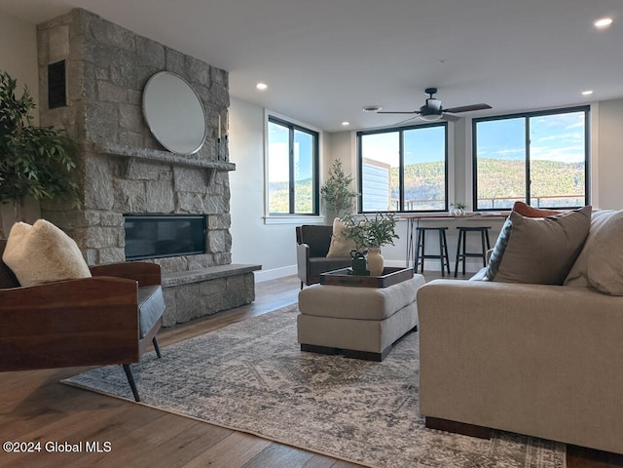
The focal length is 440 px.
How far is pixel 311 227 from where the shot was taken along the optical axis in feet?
17.8

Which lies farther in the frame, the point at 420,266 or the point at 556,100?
the point at 420,266

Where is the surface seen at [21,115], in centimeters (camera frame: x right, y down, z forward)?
(-208, -85, 314)

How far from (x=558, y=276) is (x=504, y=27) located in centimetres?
287

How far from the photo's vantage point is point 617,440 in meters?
1.49

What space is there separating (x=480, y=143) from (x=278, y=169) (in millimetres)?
3354

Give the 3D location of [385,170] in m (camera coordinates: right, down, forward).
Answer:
(1.37, -1.18, 8.07)

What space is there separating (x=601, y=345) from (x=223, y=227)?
12.7 ft

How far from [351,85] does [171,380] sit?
13.8 feet

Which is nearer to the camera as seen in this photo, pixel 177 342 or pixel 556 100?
pixel 177 342

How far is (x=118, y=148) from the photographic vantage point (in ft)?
11.4

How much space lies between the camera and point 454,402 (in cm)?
174

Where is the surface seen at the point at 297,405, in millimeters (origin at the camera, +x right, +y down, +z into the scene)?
(-66, 798, 2045)

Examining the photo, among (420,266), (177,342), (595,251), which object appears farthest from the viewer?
(420,266)

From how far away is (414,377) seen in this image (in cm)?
238

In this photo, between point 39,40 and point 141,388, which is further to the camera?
point 39,40

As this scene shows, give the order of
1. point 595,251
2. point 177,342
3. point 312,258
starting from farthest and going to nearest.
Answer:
point 312,258 → point 177,342 → point 595,251

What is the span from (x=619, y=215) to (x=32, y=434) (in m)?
2.49

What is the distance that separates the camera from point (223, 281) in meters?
4.30

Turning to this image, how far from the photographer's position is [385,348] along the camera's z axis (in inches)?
107

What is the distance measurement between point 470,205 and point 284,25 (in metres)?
4.76

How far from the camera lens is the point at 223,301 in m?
4.29

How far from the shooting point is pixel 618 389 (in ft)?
4.85
